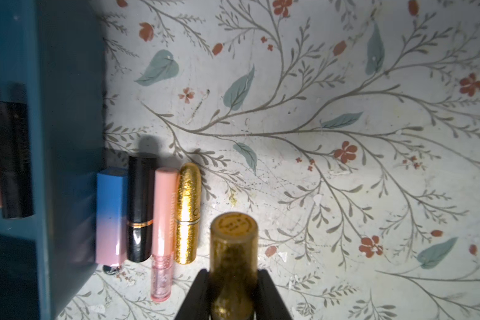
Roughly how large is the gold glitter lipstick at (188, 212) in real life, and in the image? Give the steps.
True size ≈ 7.5 cm
Edge pixels: (185, 264), (191, 163)
Size in the image = √((191 − 185)² + (264 − 163)²) = 101 px
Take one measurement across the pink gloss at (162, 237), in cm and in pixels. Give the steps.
True size ≈ 10.6 cm
Edge pixels: (159, 302), (167, 167)
Size in the image = √((167 − 159)² + (302 − 167)²) = 135 px
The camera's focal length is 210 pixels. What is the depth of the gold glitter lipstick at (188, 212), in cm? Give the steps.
Distance = focal length × true size ÷ size in the image = 210 × 7.5 ÷ 101 = 15.6 cm
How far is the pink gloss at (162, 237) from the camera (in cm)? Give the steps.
Distance = focal length × true size ÷ size in the image = 210 × 10.6 ÷ 135 = 16.5 cm
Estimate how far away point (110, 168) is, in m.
0.16
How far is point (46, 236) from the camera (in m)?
0.11
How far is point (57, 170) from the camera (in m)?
0.11
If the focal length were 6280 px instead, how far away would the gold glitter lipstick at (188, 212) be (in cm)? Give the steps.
Distance = focal length × true size ÷ size in the image = 6280 × 7.5 ÷ 101 = 466.3 cm
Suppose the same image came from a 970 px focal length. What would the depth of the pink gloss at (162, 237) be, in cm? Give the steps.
Distance = focal length × true size ÷ size in the image = 970 × 10.6 ÷ 135 = 76.2 cm
